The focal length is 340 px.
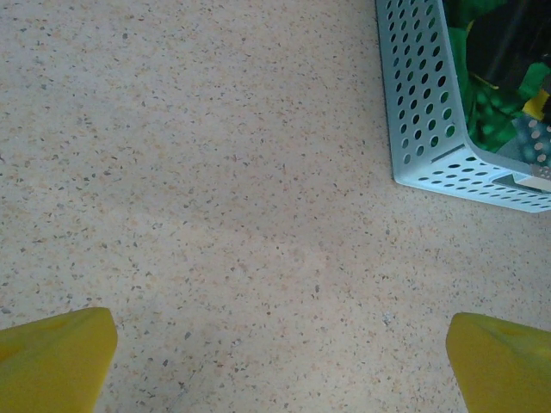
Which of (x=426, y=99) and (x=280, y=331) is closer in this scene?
(x=280, y=331)

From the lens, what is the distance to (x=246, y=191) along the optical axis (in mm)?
245

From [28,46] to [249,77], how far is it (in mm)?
152

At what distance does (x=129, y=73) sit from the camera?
23.7cm

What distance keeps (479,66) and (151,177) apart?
0.256 m

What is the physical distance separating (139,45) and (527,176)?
305 millimetres

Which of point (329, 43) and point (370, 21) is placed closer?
point (329, 43)

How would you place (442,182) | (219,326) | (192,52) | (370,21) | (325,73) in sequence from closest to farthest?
(219,326) → (192,52) → (442,182) → (325,73) → (370,21)

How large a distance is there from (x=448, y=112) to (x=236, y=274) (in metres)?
0.195

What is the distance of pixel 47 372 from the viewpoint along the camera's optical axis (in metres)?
0.069

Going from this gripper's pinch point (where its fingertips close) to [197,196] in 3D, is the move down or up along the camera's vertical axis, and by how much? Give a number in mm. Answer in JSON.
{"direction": "up", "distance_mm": 41}

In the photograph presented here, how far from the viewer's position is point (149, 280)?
203 millimetres

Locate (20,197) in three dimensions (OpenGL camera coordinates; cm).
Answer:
(-14.6, 0.5, -19.0)

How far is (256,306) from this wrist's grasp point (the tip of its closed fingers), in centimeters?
13.4

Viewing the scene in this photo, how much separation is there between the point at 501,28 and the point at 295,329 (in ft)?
0.859

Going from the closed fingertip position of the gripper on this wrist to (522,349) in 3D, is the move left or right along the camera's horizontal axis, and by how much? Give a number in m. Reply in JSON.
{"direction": "right", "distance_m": 0.049}

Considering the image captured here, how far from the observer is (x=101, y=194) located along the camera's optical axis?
0.677 ft

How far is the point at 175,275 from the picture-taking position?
0.685ft

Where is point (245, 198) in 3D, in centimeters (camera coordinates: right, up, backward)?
(-2.1, 0.6, -24.3)

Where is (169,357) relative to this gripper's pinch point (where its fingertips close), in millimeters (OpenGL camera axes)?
(-63, -54, -101)

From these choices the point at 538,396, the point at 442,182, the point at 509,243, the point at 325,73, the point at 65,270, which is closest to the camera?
the point at 538,396

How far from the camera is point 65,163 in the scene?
0.204 metres

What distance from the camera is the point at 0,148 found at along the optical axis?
0.633 feet

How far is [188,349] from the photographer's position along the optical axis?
0.654 feet

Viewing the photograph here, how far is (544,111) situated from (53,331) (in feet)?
1.145

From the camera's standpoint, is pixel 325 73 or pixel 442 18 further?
pixel 325 73

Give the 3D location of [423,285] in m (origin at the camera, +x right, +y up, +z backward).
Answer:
(0.124, -0.067, -0.280)
